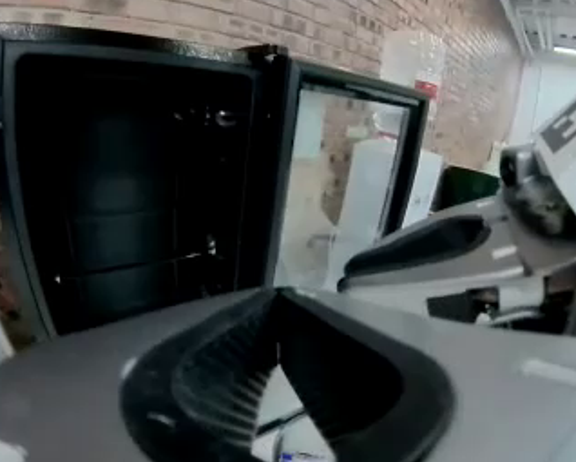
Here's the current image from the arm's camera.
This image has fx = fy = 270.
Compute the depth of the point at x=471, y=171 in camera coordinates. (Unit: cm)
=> Approximately 185.3 cm
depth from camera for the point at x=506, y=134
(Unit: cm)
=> Approximately 368.2 cm
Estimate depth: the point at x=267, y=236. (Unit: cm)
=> Approximately 43.5 cm
